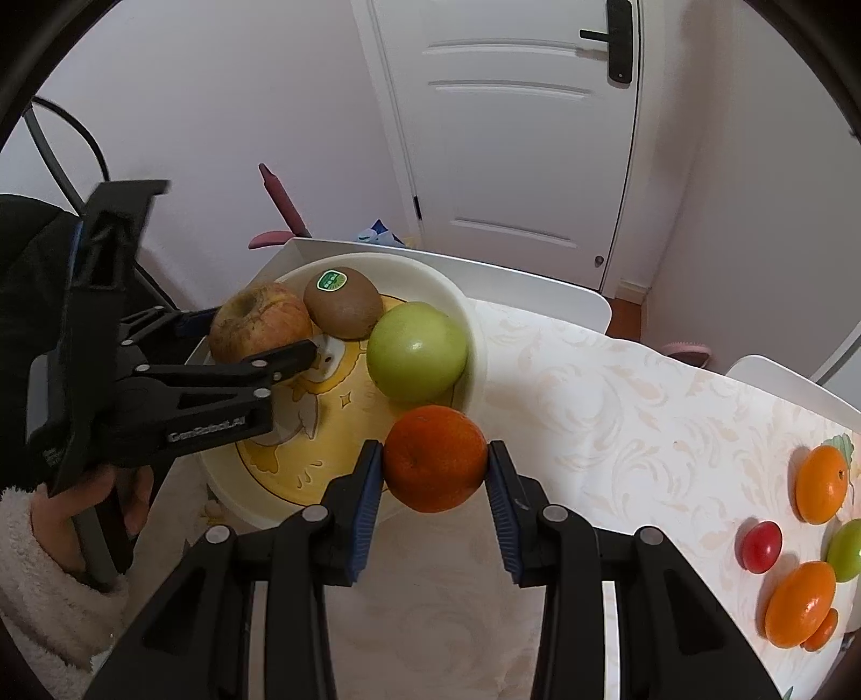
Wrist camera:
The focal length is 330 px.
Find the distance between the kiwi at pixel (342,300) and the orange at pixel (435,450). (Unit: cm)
13.5 cm.
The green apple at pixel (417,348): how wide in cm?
5.2 cm.
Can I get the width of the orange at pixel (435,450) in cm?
3.6 cm.
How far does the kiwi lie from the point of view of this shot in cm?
20.5 cm.
